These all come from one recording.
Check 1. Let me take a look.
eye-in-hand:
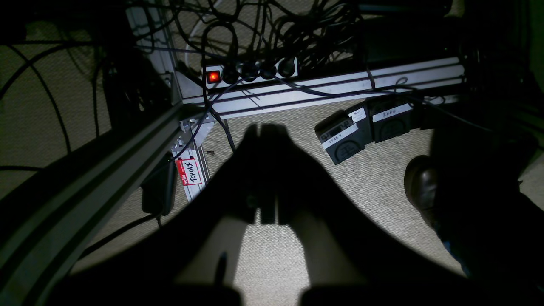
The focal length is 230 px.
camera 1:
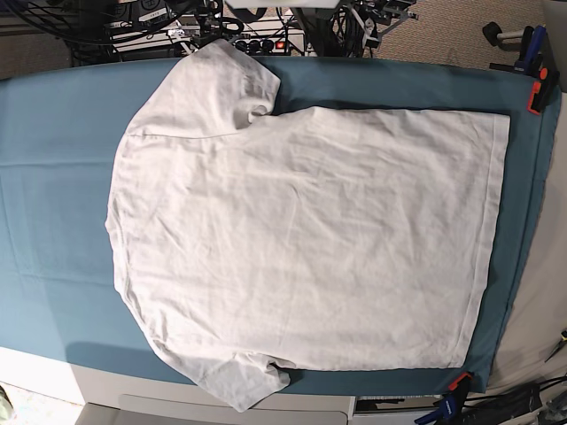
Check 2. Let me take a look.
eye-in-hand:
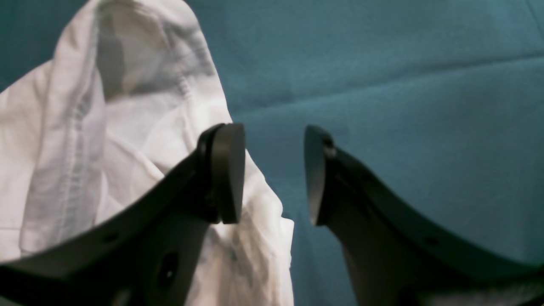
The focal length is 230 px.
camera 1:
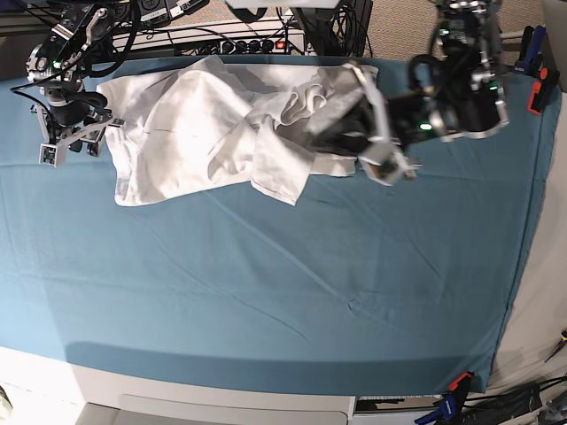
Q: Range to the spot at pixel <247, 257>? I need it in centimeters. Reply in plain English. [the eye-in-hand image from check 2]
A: The depth of the spot at pixel <247, 257> is 14.3 centimeters.
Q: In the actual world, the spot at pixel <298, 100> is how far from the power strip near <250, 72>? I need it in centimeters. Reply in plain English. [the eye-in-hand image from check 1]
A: As the crow flies, the spot at pixel <298, 100> to the power strip near <250, 72> is 12.6 centimeters.
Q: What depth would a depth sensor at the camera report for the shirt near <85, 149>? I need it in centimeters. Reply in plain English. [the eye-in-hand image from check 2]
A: Relative to the camera, the shirt near <85, 149> sits at a depth of 10.6 centimeters.
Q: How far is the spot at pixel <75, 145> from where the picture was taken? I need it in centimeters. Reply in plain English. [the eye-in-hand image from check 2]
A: As far as I can tell, the spot at pixel <75, 145> is 10.1 centimeters from the camera.
